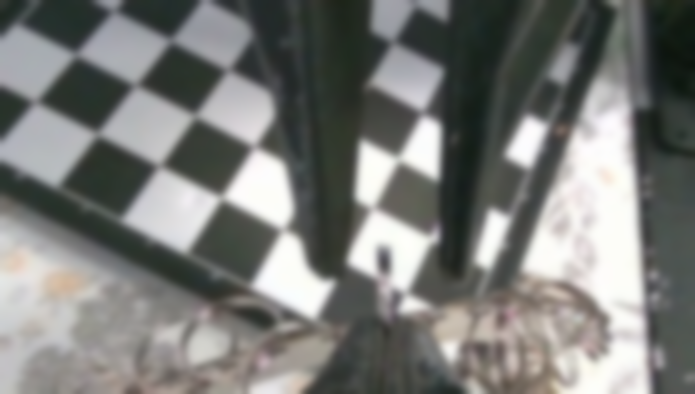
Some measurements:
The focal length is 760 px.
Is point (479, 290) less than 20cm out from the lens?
Nope

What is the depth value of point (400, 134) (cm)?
43.3cm

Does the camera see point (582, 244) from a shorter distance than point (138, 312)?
Nope

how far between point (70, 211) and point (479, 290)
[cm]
21.0cm

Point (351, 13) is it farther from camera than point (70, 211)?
Nope

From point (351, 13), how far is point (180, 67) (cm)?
28.9cm

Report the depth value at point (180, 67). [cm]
42.5cm

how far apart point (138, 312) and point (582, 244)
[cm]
25.6cm

